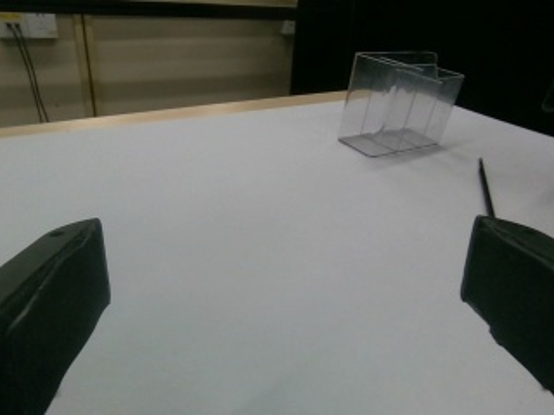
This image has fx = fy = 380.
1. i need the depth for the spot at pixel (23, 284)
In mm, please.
Approximately 59 mm.
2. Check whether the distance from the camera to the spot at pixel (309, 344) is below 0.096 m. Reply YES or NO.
NO.
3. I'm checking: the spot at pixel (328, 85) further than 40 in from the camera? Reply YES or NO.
YES.
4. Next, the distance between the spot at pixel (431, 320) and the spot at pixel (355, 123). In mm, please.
approx 258 mm
